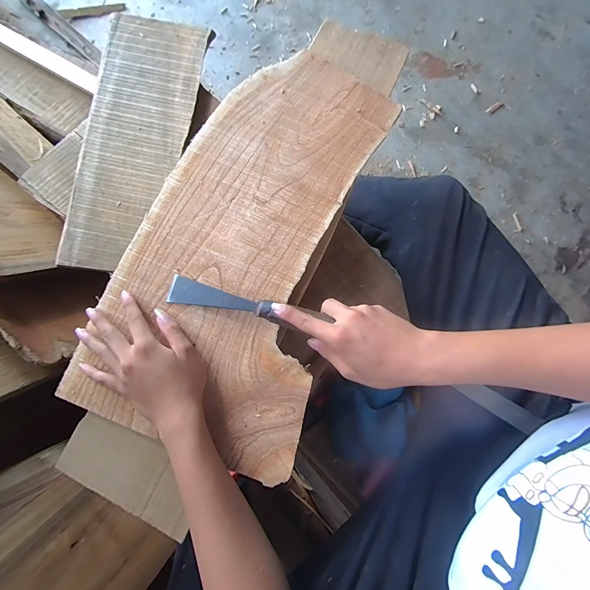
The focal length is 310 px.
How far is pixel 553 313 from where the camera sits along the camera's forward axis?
0.423 m

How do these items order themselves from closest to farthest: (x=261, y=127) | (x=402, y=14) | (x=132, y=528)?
(x=261, y=127)
(x=132, y=528)
(x=402, y=14)

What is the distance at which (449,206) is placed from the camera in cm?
48.6

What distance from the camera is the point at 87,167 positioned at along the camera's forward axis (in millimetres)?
550

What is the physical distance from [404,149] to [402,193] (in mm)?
471

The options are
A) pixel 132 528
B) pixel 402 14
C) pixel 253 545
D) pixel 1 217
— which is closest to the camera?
pixel 253 545

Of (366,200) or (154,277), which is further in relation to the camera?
(366,200)

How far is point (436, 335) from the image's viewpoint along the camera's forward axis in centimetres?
30.9

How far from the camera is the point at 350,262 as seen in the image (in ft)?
1.800

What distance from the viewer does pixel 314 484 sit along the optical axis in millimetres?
576

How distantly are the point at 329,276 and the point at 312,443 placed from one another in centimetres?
27.6

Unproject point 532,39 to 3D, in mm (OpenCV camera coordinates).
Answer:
(739, -793, 966)

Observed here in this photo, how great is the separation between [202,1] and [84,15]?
0.391m

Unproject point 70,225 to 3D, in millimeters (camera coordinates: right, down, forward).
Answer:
(-385, -119, 535)

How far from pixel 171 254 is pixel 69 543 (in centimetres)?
42.2

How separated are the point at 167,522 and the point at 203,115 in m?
0.649

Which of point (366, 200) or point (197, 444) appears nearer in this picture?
point (197, 444)

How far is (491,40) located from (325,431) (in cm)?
124.7

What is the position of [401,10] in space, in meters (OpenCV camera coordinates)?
(0.338, -0.905, 0.990)

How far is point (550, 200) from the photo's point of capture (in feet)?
2.963

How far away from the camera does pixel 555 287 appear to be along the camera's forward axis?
881 millimetres

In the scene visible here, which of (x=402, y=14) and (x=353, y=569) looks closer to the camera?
(x=353, y=569)

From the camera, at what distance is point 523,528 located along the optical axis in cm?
21.9
